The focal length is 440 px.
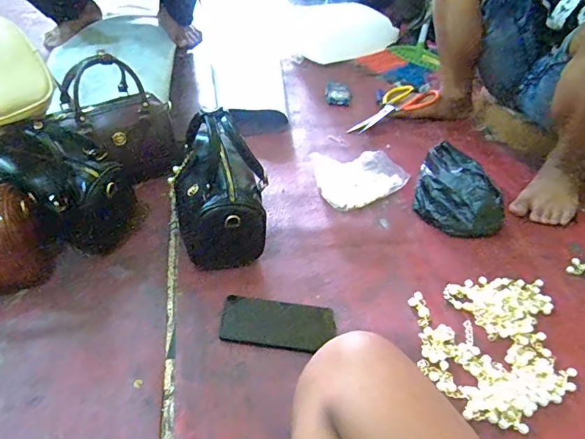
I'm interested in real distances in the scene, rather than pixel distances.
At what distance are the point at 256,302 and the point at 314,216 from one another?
240mm

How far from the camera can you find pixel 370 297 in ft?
2.336

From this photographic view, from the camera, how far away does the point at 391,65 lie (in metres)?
1.359

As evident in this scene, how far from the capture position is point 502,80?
3.558 feet

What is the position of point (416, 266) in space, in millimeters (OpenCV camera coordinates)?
(213, 82, 768)

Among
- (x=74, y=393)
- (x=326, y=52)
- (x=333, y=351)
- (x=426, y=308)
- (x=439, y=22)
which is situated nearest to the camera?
(x=333, y=351)

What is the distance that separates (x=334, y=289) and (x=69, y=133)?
1.711ft

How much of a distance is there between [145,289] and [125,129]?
302mm

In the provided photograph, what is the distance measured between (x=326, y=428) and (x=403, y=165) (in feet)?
2.261

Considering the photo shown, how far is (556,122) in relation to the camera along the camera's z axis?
1030mm

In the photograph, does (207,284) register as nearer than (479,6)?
Yes

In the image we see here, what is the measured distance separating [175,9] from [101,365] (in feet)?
3.962

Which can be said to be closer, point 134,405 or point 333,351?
point 333,351

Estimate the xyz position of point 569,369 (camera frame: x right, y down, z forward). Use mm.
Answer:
(409, 223, 672)

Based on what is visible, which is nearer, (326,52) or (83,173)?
(83,173)

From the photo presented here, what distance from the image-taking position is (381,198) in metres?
0.909

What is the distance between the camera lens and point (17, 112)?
0.571m

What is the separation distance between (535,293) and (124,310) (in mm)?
679

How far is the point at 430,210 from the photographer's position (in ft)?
2.870

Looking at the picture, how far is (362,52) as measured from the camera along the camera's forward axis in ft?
4.960

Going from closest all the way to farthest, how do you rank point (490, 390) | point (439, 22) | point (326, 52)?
point (490, 390)
point (439, 22)
point (326, 52)

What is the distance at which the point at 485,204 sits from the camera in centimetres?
84.9

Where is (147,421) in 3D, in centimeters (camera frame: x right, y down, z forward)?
(-18.4, 25.6, 54.3)
